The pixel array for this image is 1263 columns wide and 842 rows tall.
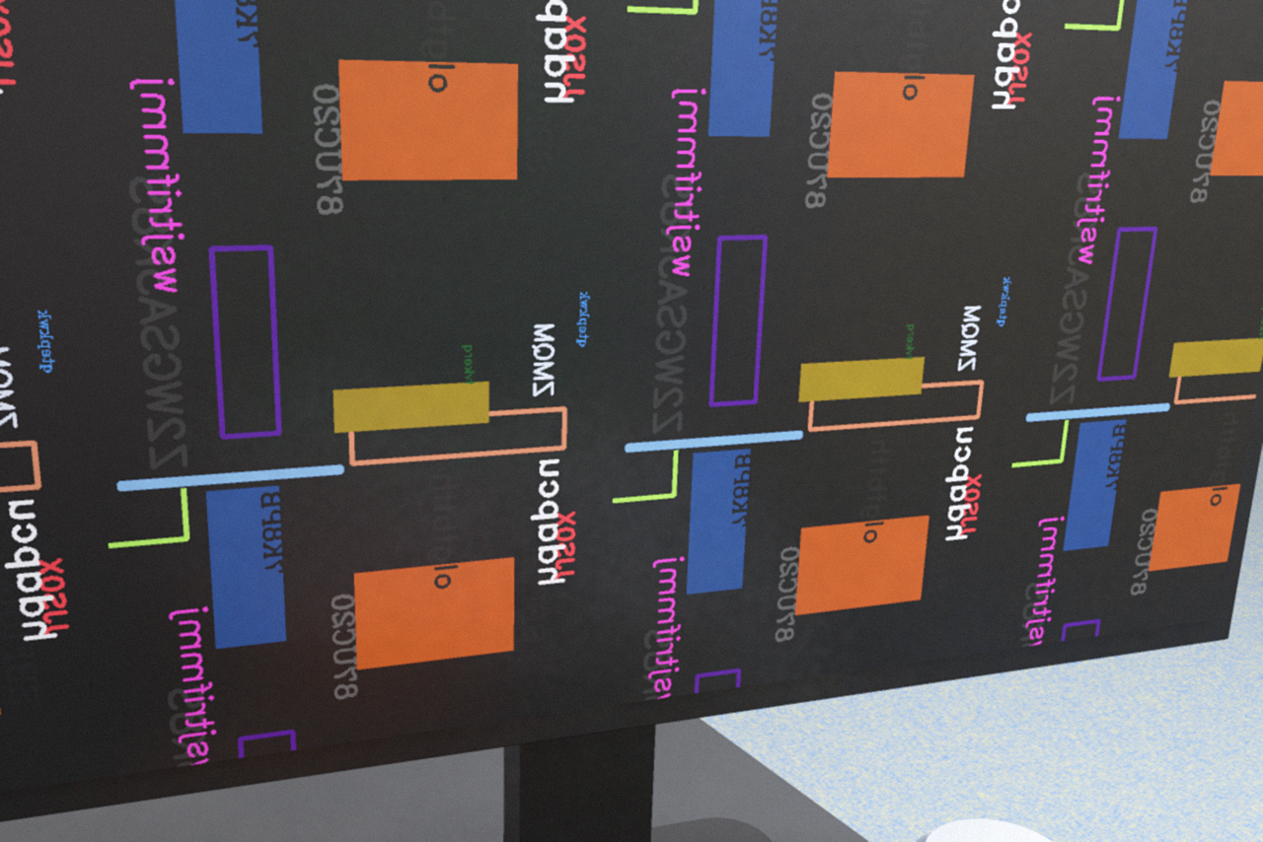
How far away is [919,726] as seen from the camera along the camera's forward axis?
8.082ft

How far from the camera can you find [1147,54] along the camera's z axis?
1.624 feet

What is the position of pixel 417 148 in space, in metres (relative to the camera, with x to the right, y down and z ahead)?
(-0.067, -0.086, 0.415)

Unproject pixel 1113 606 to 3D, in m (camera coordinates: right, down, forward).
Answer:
(0.207, 0.080, 0.567)

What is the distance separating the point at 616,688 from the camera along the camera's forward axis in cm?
49.6

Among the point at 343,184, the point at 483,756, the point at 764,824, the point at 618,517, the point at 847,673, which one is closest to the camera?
the point at 343,184

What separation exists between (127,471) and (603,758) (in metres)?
0.213

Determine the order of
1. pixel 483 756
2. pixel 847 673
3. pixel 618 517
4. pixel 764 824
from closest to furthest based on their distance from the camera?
pixel 618 517 → pixel 847 673 → pixel 764 824 → pixel 483 756

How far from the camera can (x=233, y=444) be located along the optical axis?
0.422 metres

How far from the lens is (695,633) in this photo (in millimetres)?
500

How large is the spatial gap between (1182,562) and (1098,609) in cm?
4.5

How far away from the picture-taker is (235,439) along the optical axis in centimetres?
42.2

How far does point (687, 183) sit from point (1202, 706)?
2474 millimetres

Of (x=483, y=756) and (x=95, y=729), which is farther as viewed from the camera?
(x=483, y=756)

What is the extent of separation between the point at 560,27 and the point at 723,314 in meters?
0.114

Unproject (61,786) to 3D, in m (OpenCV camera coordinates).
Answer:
(-0.188, 0.121, 0.436)

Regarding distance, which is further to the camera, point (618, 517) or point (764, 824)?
point (764, 824)

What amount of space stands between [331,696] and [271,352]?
0.409 ft

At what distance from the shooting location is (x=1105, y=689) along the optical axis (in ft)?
8.619

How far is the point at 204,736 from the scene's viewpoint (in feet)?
1.466

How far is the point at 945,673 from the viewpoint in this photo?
547mm

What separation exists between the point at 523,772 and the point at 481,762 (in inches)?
7.91
